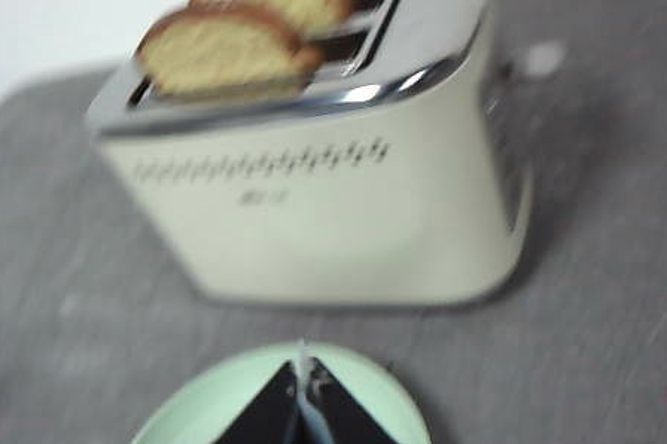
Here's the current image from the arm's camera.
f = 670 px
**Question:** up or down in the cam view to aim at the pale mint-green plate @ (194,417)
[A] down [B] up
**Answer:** [A] down

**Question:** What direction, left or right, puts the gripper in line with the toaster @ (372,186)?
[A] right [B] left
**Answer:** [A] right

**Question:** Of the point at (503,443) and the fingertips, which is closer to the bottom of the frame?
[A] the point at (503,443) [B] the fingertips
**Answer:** [A] the point at (503,443)

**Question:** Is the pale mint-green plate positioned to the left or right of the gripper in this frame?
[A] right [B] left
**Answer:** [B] left

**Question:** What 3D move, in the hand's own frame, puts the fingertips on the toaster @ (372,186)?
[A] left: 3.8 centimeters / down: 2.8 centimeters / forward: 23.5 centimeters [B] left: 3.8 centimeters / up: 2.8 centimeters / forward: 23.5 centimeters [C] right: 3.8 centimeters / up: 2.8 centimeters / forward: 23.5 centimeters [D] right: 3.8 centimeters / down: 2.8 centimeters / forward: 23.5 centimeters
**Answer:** [D] right: 3.8 centimeters / down: 2.8 centimeters / forward: 23.5 centimeters

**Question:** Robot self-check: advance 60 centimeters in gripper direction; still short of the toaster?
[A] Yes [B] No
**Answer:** [B] No

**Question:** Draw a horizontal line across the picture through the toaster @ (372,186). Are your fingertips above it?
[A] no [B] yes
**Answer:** [A] no

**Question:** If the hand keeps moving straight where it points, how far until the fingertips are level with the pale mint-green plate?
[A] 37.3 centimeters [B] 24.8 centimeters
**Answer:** [B] 24.8 centimeters

